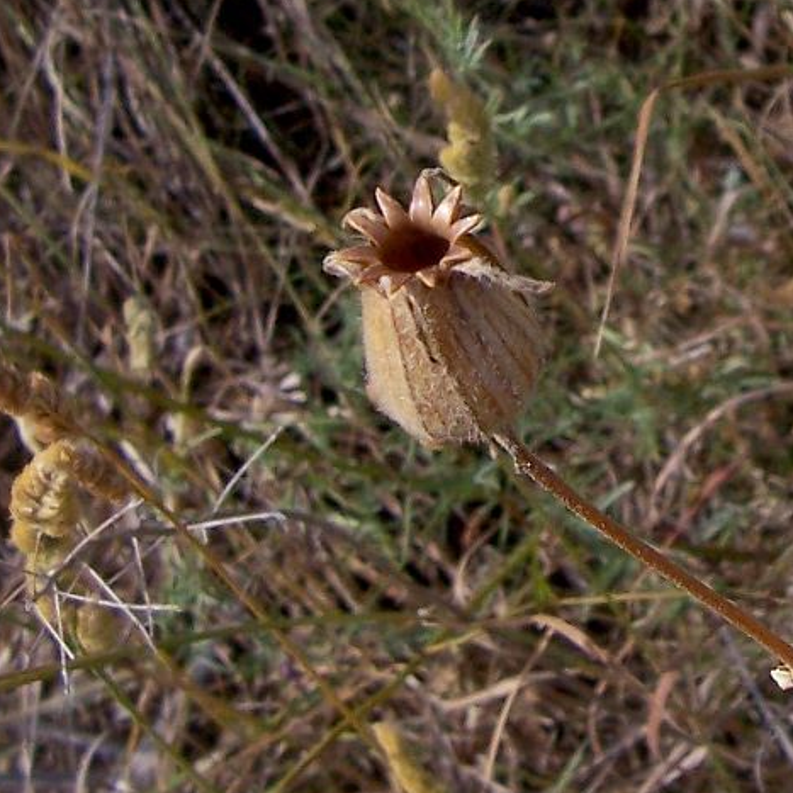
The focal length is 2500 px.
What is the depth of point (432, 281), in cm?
15.9
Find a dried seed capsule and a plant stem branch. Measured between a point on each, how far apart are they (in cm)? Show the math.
Dried seed capsule: at (438, 318), depth ≈ 16.1 cm
Plant stem branch: at (649, 552), depth ≈ 16.5 cm
Offset across the image ≈ 2.0 cm
Depth offset = 16.5 - 16.1 = 0.4 cm
Total distance = √(offset across the image² + depth offset²) = √(2.0² + 0.4²) = 2.0 cm
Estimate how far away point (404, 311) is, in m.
0.16
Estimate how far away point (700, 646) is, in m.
0.29
